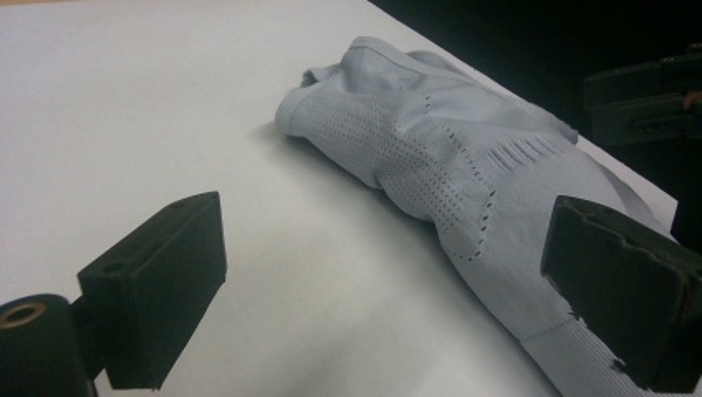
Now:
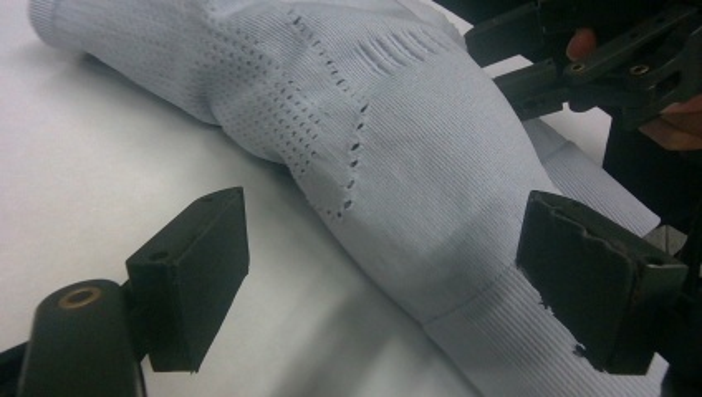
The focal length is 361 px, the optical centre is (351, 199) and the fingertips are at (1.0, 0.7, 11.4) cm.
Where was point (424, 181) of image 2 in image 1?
[530, 244]
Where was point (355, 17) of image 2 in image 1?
[488, 133]
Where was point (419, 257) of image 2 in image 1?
[524, 293]
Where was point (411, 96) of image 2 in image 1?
[525, 187]
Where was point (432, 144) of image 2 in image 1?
[538, 221]
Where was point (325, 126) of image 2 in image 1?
[465, 203]
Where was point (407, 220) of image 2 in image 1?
[516, 265]
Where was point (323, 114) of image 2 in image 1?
[465, 195]
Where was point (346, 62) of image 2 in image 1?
[482, 161]
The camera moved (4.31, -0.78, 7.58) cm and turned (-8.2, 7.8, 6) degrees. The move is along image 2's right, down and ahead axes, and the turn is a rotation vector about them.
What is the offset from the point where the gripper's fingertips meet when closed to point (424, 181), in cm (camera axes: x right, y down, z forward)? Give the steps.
Same point in image 1: (530, 244)
Lens distortion: small
Corrected for the turn = (530, 244) rotated by (8.2, -7.8, -6) degrees = (473, 176)
Shift in x = 473 - 424 = 49 px
Pixels from centre = 473 - 351 = 122 px
Depth = (focal length × move right - pixels from centre × move ahead) / shift = (361 × 4.31 - 122 × 7.58) / 49 = (1555.91 - 924.76) / 49 = 631.15 / 49 = 12.9 cm
Right of the camera = (x - centre x) × depth / focal length = (424 - 351) × 12.9 / 361 = 2.6 cm
Down from the camera = (y - centre y) × depth / focal length = (181 - 199) × 12.9 / 361 = -0.6 cm
Offset = (right, down, depth) - fingertips = (2.6, -0.6, 12.9) - (1.0, 0.7, 11.4) = (1.6, -1.3, 1.5) cm
Between the fingers? no
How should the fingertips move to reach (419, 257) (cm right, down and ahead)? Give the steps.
Same point in image 1: (524, 293)
Lens distortion: small
Corrected for the turn = (524, 293) rotated by (8.2, -7.8, -6) degrees = (469, 221)
Shift in x = 469 - 419 = 50 px
Pixels from centre = 469 - 351 = 118 px
Depth = (focal length × move right - pixels from centre × move ahead) / shift = (361 × 4.31 - 118 × 7.58) / 50 = (1555.91 - 894.44) / 50 = 661.47 / 50 = 13.2 cm
Right of the camera = (x - centre x) × depth / focal length = (419 - 351) × 13.2 / 361 = 2.5 cm
Down from the camera = (y - centre y) × depth / focal length = (257 - 199) × 13.2 / 361 = 2.1 cm
Offset = (right, down, depth) - fingertips = (2.5, 2.1, 13.2) - (1.0, 0.7, 11.4) = (1.5, 1.4, 1.8) cm
Between the fingers? no
